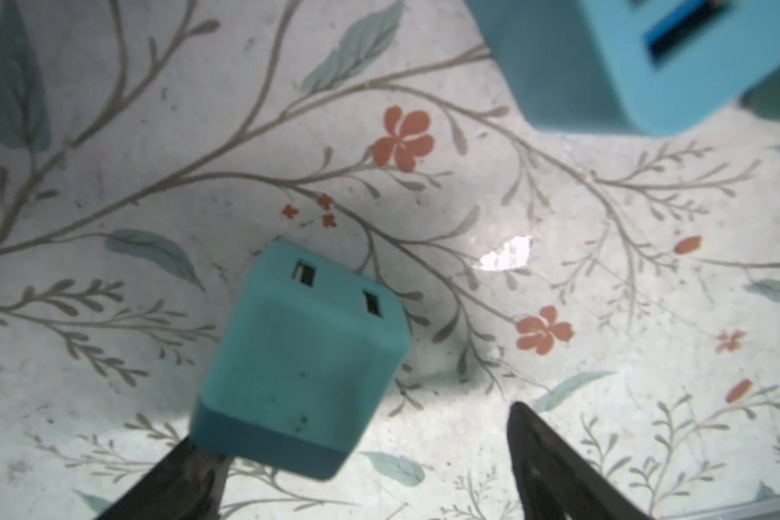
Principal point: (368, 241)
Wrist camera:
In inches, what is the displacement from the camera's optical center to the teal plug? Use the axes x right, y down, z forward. (-0.6, 1.0, 2.7)
